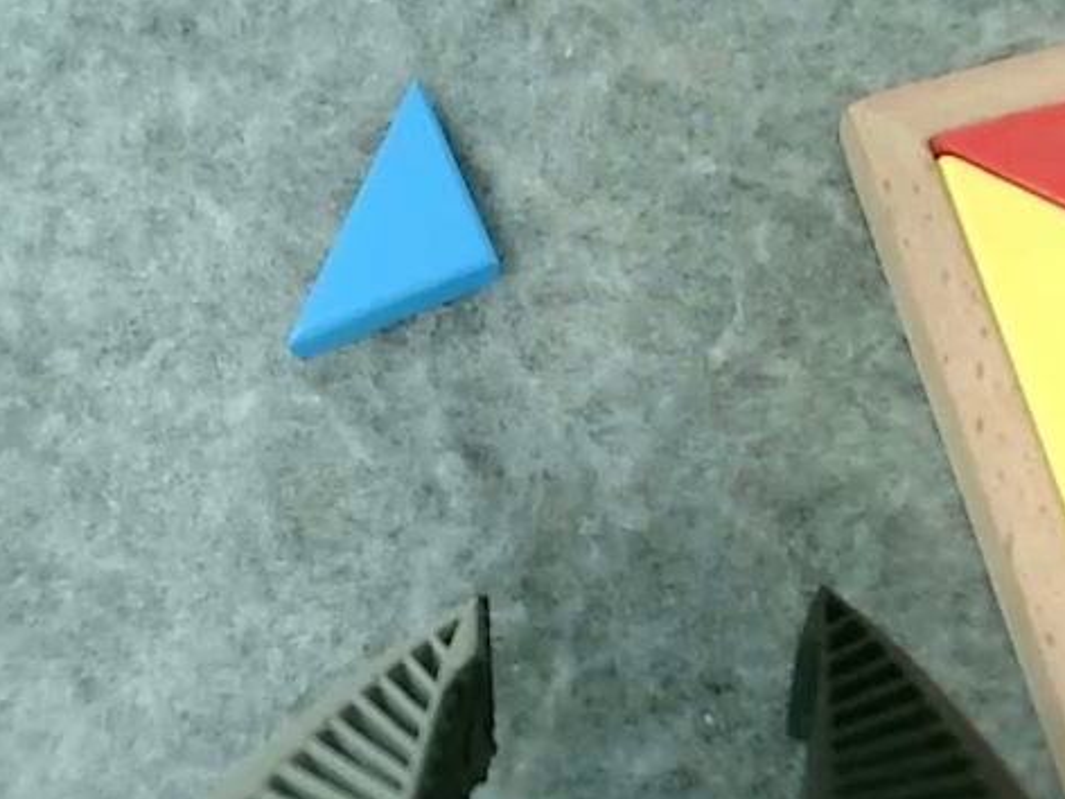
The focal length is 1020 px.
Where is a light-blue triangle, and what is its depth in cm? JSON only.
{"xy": [402, 242], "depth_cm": 15.2}
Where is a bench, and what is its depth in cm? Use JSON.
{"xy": [107, 527], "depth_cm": 15.2}
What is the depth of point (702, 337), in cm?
15.1
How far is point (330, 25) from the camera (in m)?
0.164
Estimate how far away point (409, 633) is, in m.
0.146
